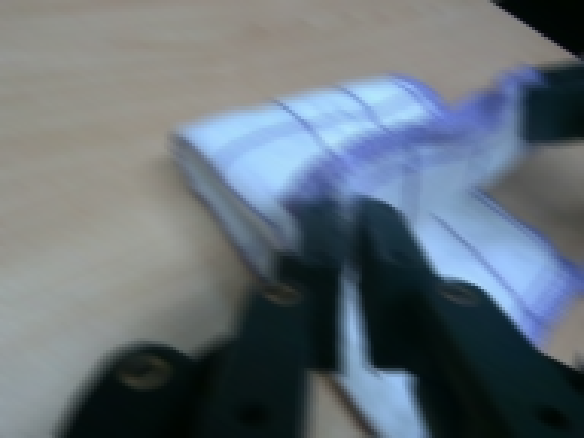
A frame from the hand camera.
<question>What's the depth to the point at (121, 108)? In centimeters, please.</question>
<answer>19.3 centimetres</answer>
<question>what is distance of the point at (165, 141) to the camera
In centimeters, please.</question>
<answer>18.5 centimetres</answer>
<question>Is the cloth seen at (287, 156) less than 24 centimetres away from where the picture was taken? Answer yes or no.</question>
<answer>yes</answer>
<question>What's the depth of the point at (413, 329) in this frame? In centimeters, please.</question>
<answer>7.3 centimetres</answer>
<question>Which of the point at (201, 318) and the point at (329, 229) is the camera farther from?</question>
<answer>the point at (201, 318)</answer>
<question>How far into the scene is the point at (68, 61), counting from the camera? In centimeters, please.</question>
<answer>20.6 centimetres</answer>
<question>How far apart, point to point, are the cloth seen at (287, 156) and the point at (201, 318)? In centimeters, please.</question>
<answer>6.7 centimetres</answer>
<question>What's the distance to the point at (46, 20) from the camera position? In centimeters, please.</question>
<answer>22.4 centimetres</answer>
